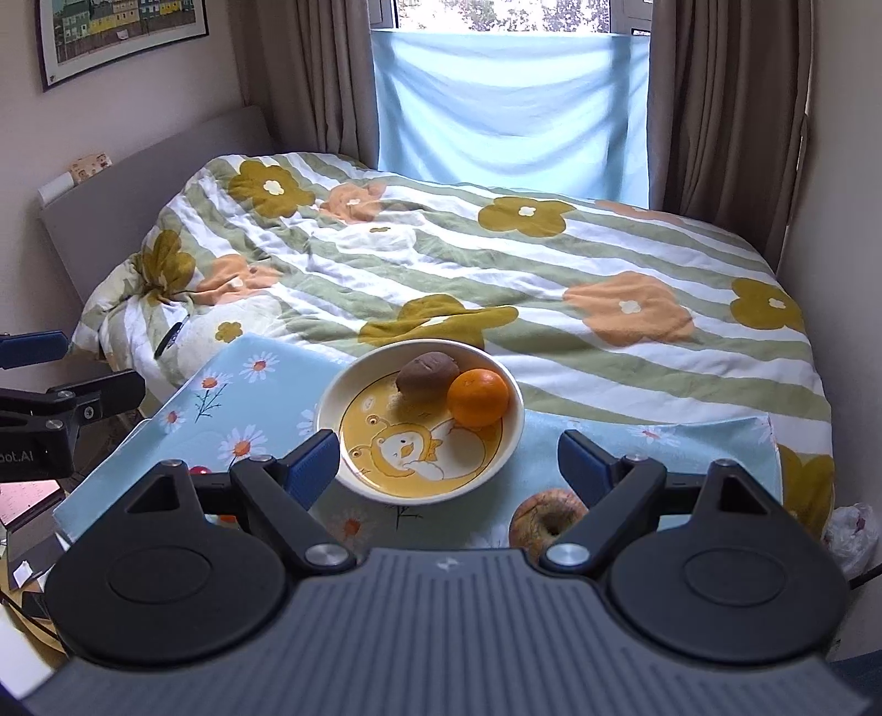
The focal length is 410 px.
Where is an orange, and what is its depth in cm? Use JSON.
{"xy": [479, 394], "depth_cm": 36.6}
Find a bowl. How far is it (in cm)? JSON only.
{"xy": [362, 394], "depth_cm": 42.8}
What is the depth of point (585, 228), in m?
1.031
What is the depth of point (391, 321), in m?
0.833
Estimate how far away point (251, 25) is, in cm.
119.7
